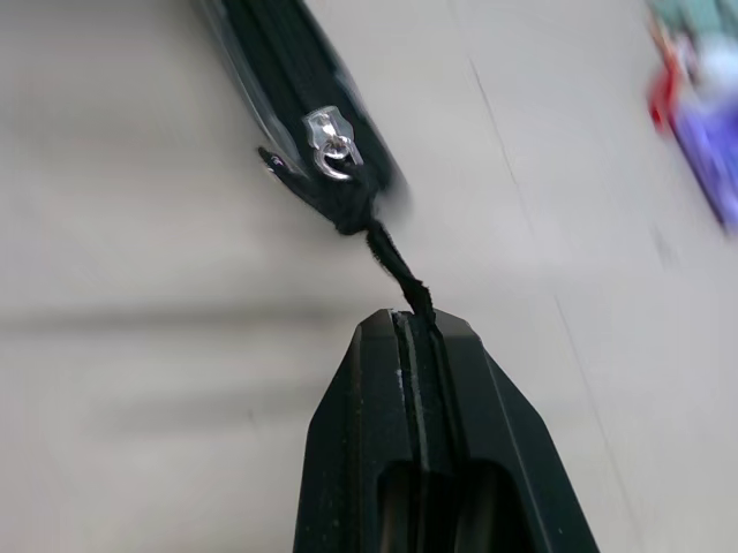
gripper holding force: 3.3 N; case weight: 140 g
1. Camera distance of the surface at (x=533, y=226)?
approximately 30.0 cm
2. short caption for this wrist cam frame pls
Gripper holding a zipper pull strap
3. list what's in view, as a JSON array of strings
["black gripper", "black strap", "silver zipper pull", "dark zippered case", "pale surface", "blurry colorful items"]
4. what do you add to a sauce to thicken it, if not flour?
Cornstarch slurry
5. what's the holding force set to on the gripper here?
The gripper's holding force is 3.3 N.
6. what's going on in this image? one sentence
A black gripper is pinching a black strap tied to the silver zipper pull of a dark case on a pale surface, with some blurry colorful items off to the upper right.
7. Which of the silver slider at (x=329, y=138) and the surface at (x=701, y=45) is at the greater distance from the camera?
the surface at (x=701, y=45)
